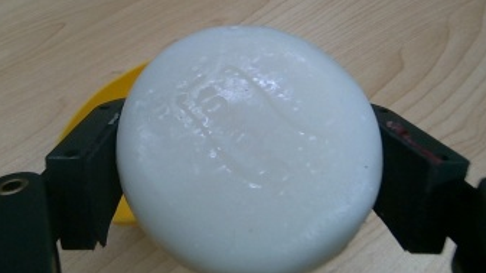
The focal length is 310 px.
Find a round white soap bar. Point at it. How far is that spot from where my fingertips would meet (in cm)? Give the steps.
Where the fingertips would meet: pixel (234, 122), depth ≈ 11.4 cm
Round white soap bar: pixel (248, 150), depth ≈ 7.0 cm
Ahead = object depth − fingertip depth = 7.0 − 11.4 = -4.4 cm
Right of the fingertips ≈ -0.1 cm
Down from the fingertips ≈ 0.4 cm
Distance = √(ahead² + right² + down²) = √((-4.4)² + (-0.1)² + 0.4²) = 4.4 cm
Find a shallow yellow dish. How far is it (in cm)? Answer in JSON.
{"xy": [114, 90], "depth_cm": 15.8}
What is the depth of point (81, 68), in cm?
22.2
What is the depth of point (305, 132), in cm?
7.1
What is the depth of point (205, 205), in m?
0.07
